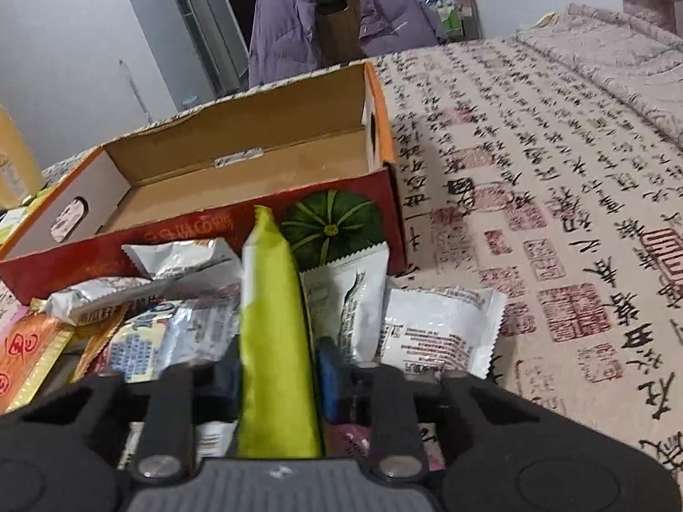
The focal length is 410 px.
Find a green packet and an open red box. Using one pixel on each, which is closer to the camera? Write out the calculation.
Green packet: at (276, 320), depth: about 12.8 cm
Open red box: at (226, 182), depth: about 40.6 cm
Compare the depths: 12.8 < 40.6
Closer: green packet
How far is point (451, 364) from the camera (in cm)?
14.8
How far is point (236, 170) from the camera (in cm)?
42.2
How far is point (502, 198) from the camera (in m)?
0.251
